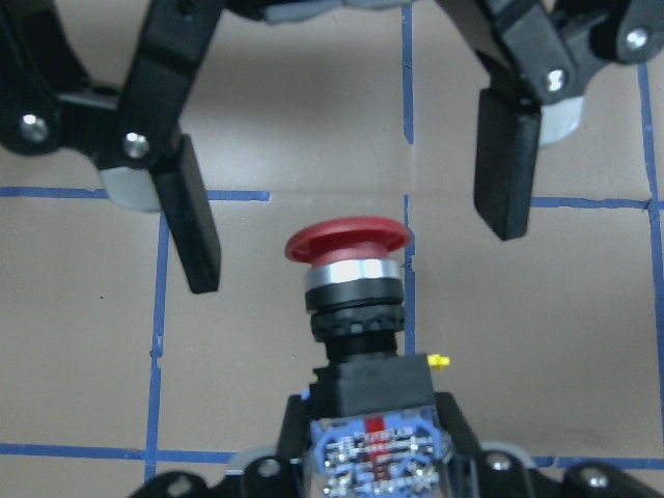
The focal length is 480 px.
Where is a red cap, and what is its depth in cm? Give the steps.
Position in the image: (358, 238)
Edge pixels: (286, 247), (408, 232)
Apparent size = √((408 − 286)² + (247 − 232)²) = 123 px
Real size ≈ 4.1 cm
Distance = focal length × real size / apparent size = 480 × 4.1 / 123 = 16.0 cm
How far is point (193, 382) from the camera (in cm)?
45.1
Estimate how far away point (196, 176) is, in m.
0.131
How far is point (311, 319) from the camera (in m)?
0.154
